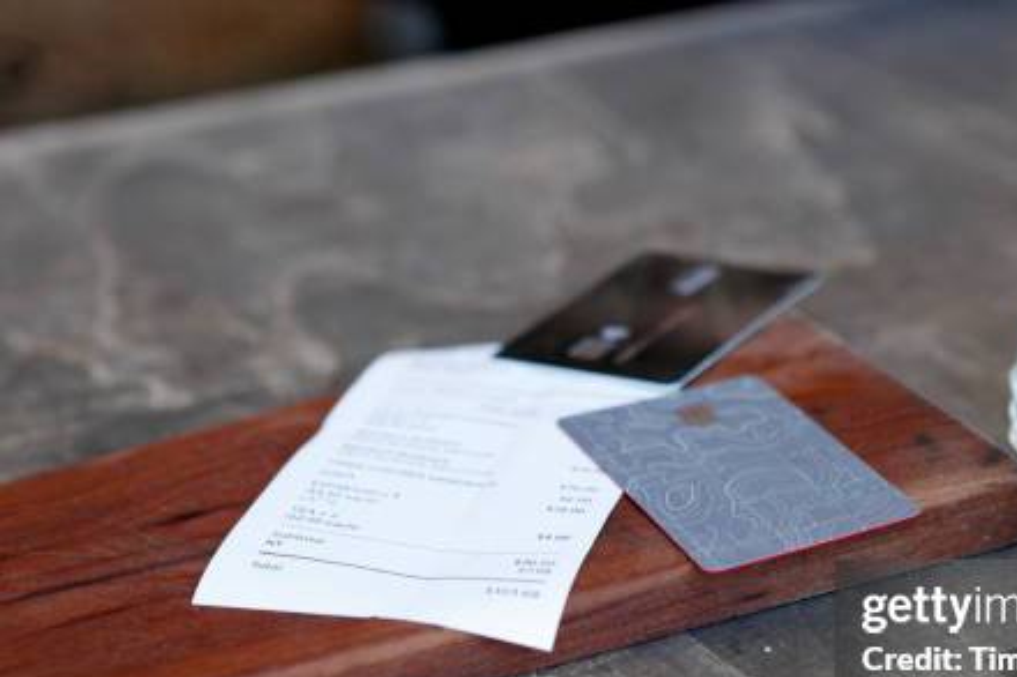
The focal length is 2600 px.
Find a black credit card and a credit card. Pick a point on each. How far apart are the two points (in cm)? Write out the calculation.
Black credit card: at (662, 317), depth: about 72.5 cm
Credit card: at (736, 474), depth: about 62.1 cm
Difference across the image: about 4.8 cm
Depth difference = 72.5 - 62.1 = 10.4 cm
Distance = sqrt(difference across the image^2 + depth difference^2) = sqrt(4.8^2 + 10.4^2) = 11.5 cm
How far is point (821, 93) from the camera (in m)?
0.964
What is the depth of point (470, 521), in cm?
61.4
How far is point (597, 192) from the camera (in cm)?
87.7
